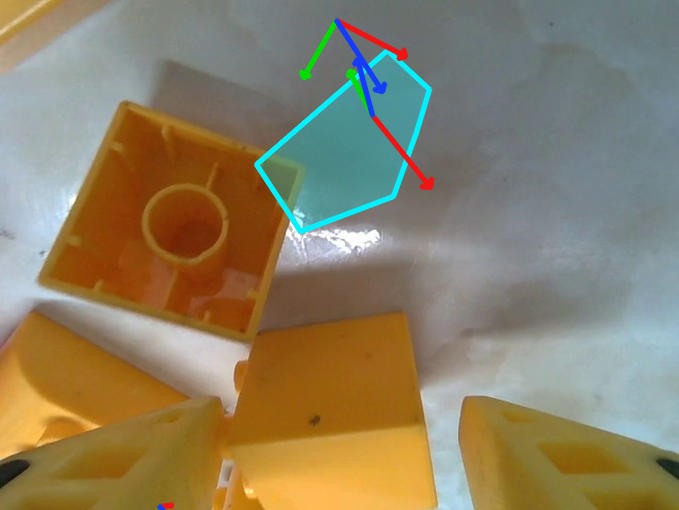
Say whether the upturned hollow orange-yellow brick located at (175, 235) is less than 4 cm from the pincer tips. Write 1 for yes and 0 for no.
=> 0
